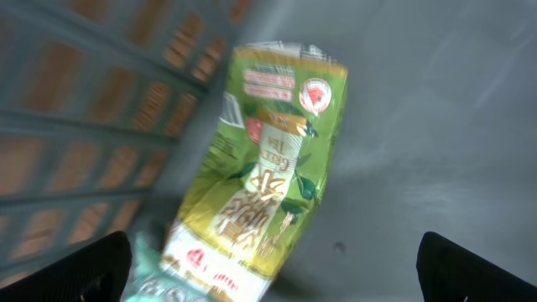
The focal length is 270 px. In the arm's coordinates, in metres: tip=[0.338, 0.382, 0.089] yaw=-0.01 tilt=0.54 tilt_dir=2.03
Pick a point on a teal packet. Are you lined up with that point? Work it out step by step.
Teal packet: pixel (155, 288)
Where the gripper would land: (287, 224)
Offset right in the picture ≈ -0.080 m
Offset up in the picture ≈ -0.045 m
Picture right, in the arm's axes = (cos(yaw), sin(yaw)) = (cos(-0.01), sin(-0.01)) = (1.000, -0.010)
Picture up, in the arm's axes = (-sin(yaw), cos(yaw)) = (0.010, 1.000)
Move = offset right · picture right + offset up · picture up = -0.080 · (1.000, -0.010) + (-0.045) · (0.010, 1.000) = (-0.080, -0.044) m
Goal = tip + move = (0.338, 0.382) + (-0.080, -0.044) = (0.258, 0.338) m
Distance to move = √((-0.080)² + (-0.044)²) = 0.091 m
Lined up (within 0.02 m)? 0.091 ≥ 0.02, so no
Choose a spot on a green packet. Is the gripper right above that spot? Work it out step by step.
Green packet: pixel (254, 196)
Where the gripper would land: (287, 224)
Offset right in the picture ≈ -0.017 m
Offset up in the picture ≈ 0.013 m
Picture right, in the arm's axes = (cos(yaw), sin(yaw)) = (cos(-0.01), sin(-0.01)) = (1.000, -0.010)
Picture up, in the arm's axes = (-sin(yaw), cos(yaw)) = (0.010, 1.000)
Move = offset right · picture right + offset up · picture up = -0.017 · (1.000, -0.010) + 0.013 · (0.010, 1.000) = (-0.017, 0.013) m
Goal = tip + move = (0.338, 0.382) + (-0.017, 0.013) = (0.321, 0.395) m
Distance to move = √((-0.017)² + 0.013²) = 0.021 m
Lined up (within 0.02 m)? 0.021 ≥ 0.02, so no
